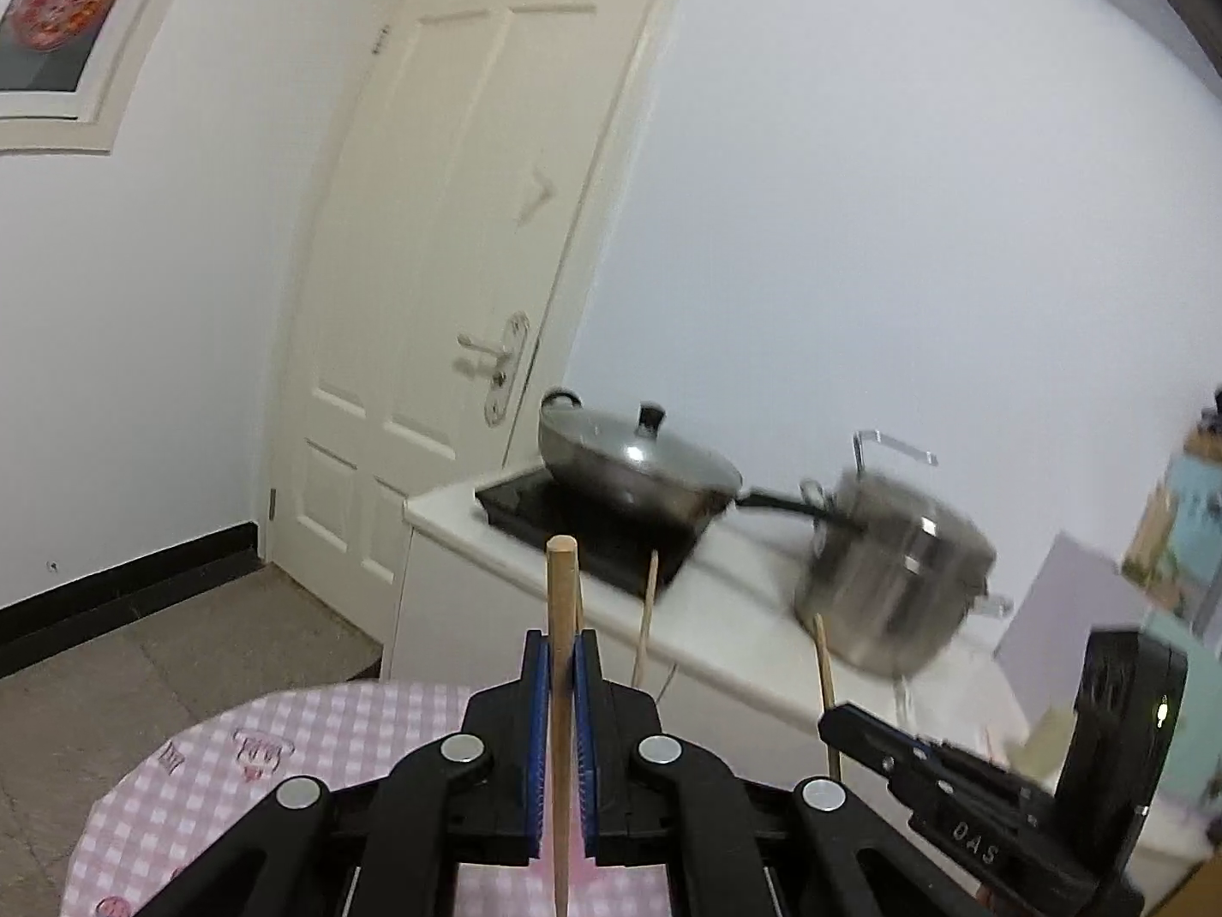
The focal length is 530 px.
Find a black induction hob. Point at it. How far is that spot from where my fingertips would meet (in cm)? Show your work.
Where the fingertips would meet: pixel (561, 652), depth ≈ 13.1 cm
Black induction hob: pixel (536, 509), depth ≈ 69.4 cm
Ahead = object depth - fingertip depth = 69.4 - 13.1 = 56.3 cm
Right of the fingertips ≈ -3.4 cm
Down from the fingertips ≈ -4.1 cm
Total distance = √(ahead² + right² + down²) = √(56.3² + (-3.4)² + (-4.1)²) = 56.6 cm
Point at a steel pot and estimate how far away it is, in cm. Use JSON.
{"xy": [892, 586], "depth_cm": 56.9}
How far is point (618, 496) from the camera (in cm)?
67.8
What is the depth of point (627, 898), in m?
0.326
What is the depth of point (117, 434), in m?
1.054
